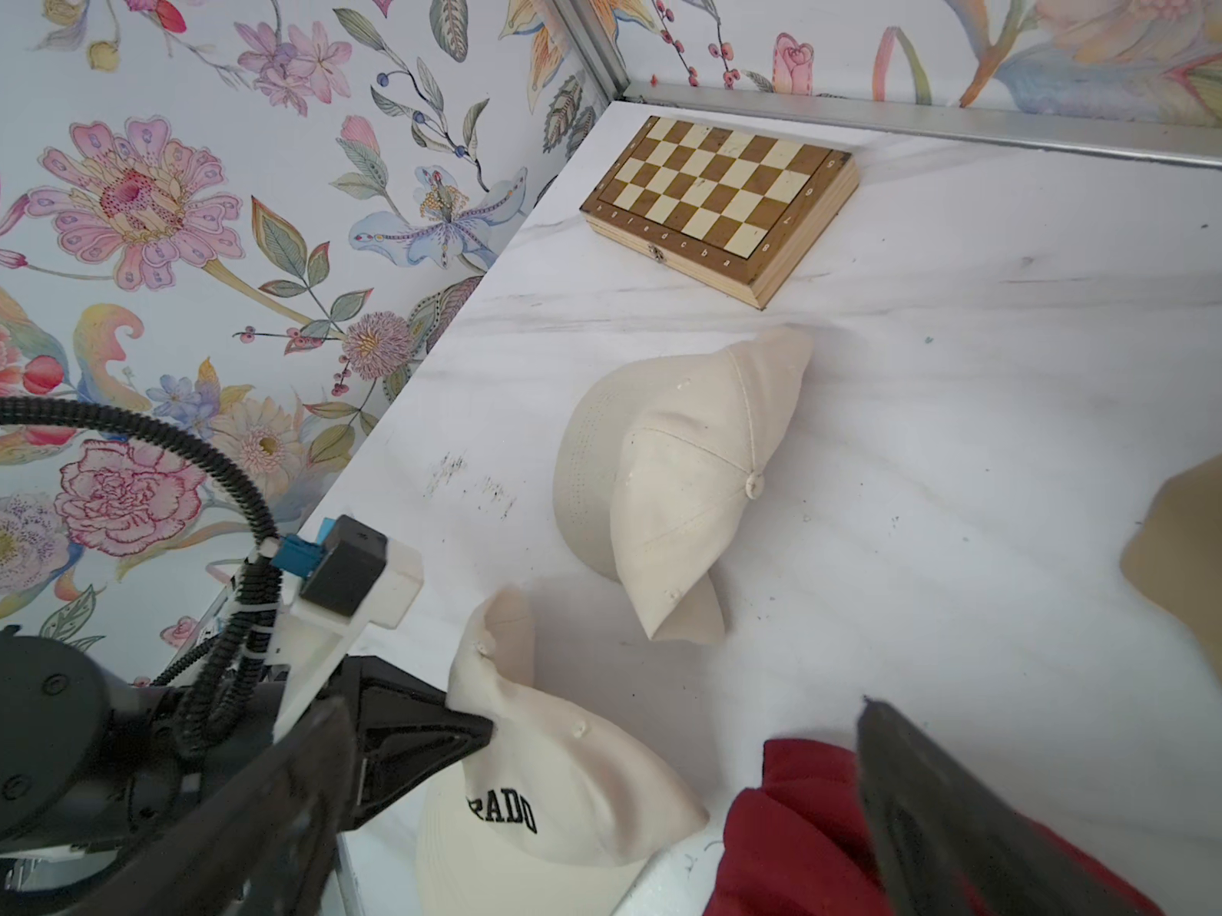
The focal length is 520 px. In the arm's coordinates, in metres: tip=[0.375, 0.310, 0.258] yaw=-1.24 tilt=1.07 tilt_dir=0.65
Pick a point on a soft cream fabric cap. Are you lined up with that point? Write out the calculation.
Soft cream fabric cap: pixel (672, 439)
Going straight down, the gripper lands at: (826, 754)
Error right in the image: about -0.037 m
Error up in the image: about 0.142 m
Image right, in the arm's axes = (cos(yaw), sin(yaw)) = (cos(-1.24), sin(-1.24)) = (0.325, -0.946)
Image up, in the arm's axes = (-sin(yaw), cos(yaw)) = (0.946, 0.325)
Move = error right * image right + error up * image up = -0.037 * (0.325, -0.946) + 0.142 * (0.946, 0.325) = (0.122, 0.081) m
Goal = tip + move = (0.375, 0.310) + (0.122, 0.081) = (0.497, 0.391) m
Length of the move = sqrt(0.122^2 + 0.081^2) = 0.146 m
Lined up (within 0.02 m)? 0.146 >= 0.02, so no
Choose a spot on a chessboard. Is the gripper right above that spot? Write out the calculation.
Chessboard: pixel (718, 200)
Going straight down, the gripper lands at: (826, 754)
Error right in the image: about -0.003 m
Error up in the image: about 0.375 m
Image right, in the arm's axes = (cos(yaw), sin(yaw)) = (cos(-1.24), sin(-1.24)) = (0.325, -0.946)
Image up, in the arm's axes = (-sin(yaw), cos(yaw)) = (0.946, 0.325)
Move = error right * image right + error up * image up = -0.003 * (0.325, -0.946) + 0.375 * (0.946, 0.325) = (0.354, 0.125) m
Goal = tip + move = (0.375, 0.310) + (0.354, 0.125) = (0.729, 0.435) m
Length of the move = sqrt(0.354^2 + 0.125^2) = 0.375 m
Lined up (within 0.02 m)? 0.375 >= 0.02, so no
